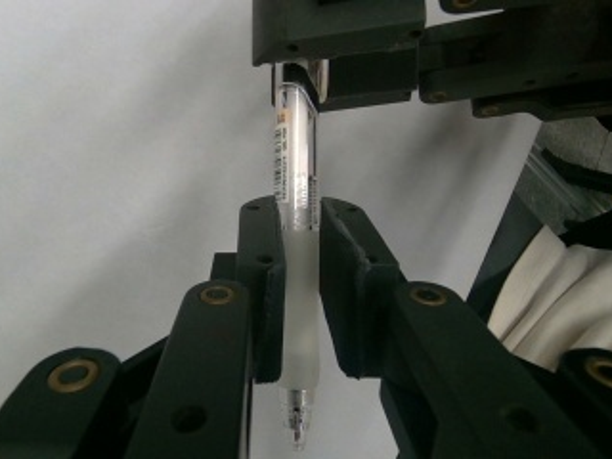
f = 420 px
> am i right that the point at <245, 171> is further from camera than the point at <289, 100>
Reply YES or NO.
YES
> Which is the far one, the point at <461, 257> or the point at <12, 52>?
the point at <461, 257>
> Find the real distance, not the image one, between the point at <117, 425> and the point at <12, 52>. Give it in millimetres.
128 millimeters
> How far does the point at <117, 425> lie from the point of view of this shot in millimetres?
59 millimeters
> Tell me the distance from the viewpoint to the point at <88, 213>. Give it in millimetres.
125 millimeters
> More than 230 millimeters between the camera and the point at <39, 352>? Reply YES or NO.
NO
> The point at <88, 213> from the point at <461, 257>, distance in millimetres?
152 millimeters
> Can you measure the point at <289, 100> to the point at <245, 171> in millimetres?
59 millimeters
